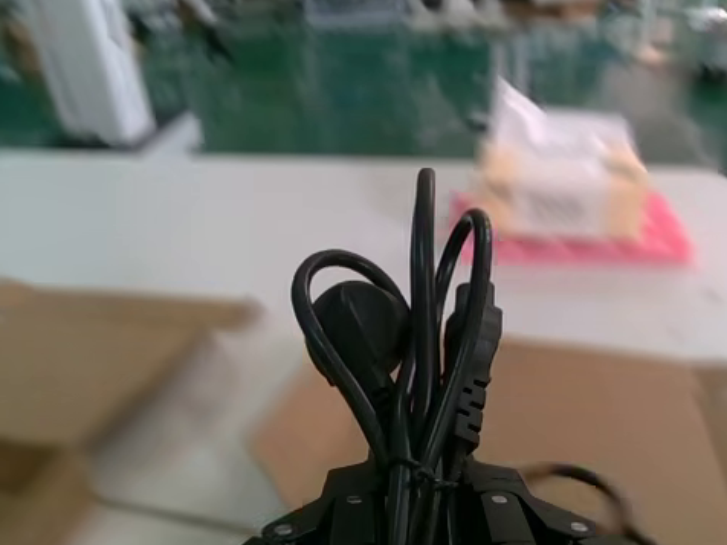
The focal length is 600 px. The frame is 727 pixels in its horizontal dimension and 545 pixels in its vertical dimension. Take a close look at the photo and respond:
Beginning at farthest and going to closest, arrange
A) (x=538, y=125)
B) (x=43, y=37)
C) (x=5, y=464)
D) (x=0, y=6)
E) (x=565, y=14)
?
(x=0, y=6) > (x=43, y=37) > (x=565, y=14) > (x=538, y=125) > (x=5, y=464)

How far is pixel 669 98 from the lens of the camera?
2.73m

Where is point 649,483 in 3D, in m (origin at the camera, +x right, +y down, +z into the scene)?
(0.160, 0.118, 0.327)

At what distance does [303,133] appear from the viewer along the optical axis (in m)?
2.93

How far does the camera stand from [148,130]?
2372 millimetres

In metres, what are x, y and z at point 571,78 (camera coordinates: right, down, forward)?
(1.149, -1.071, 3.182)

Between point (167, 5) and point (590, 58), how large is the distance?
365.5 centimetres

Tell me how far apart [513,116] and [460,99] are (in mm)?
2804

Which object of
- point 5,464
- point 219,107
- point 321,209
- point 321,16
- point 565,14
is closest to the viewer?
point 5,464

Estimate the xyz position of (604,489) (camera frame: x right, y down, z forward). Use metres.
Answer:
(0.133, 0.120, 0.327)

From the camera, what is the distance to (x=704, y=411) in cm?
37.9

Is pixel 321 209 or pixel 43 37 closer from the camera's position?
pixel 321 209

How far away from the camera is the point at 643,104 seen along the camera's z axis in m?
2.70

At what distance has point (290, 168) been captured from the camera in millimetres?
843

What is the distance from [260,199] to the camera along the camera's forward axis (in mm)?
774

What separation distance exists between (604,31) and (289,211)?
428.4 centimetres

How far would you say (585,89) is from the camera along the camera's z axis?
2.99 m

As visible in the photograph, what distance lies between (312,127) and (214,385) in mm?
2639

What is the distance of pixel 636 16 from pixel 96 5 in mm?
4116

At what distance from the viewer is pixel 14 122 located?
3.53 m

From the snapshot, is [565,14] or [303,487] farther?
[565,14]

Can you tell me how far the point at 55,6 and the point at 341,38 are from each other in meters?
3.11
